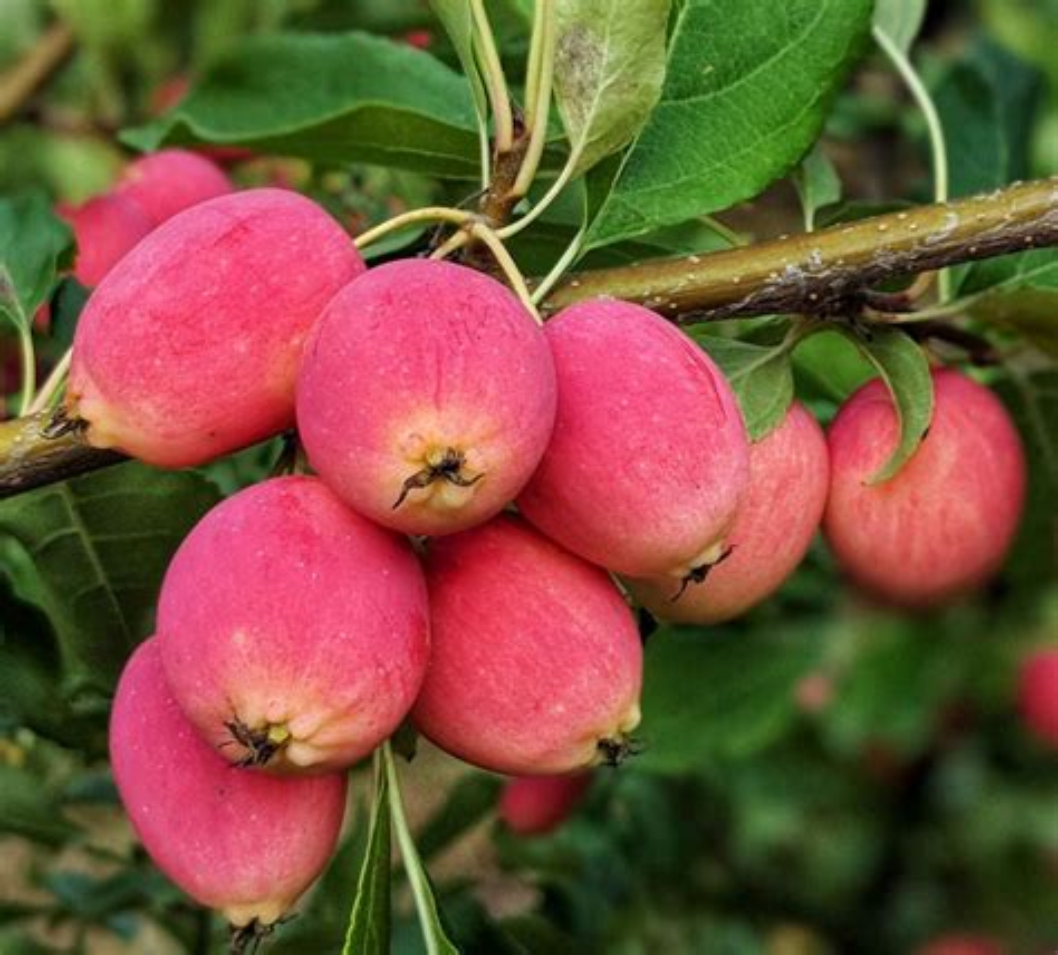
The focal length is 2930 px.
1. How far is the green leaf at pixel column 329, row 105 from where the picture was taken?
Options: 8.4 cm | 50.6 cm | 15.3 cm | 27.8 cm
50.6 cm
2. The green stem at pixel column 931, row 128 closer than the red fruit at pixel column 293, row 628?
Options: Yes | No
No
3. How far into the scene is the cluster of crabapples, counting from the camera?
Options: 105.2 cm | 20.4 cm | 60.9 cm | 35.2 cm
35.2 cm
